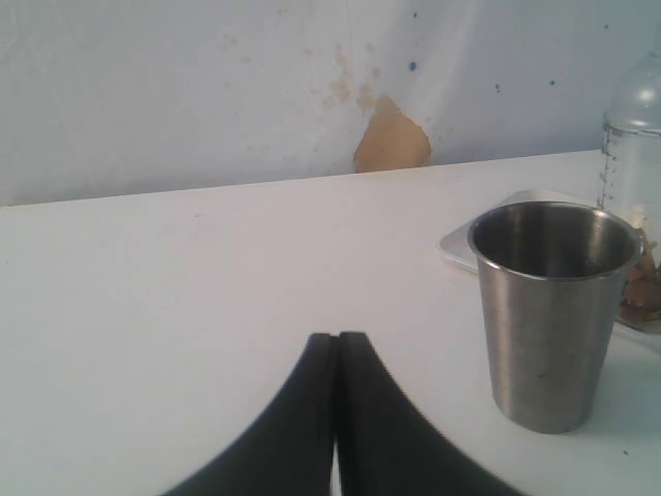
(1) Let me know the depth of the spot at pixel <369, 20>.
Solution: The spot at pixel <369, 20> sits about 68.3 cm away.
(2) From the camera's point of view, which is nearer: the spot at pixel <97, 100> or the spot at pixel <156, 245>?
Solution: The spot at pixel <156, 245> is closest.
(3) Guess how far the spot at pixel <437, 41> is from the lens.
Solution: Roughly 69.0 cm from the viewpoint.
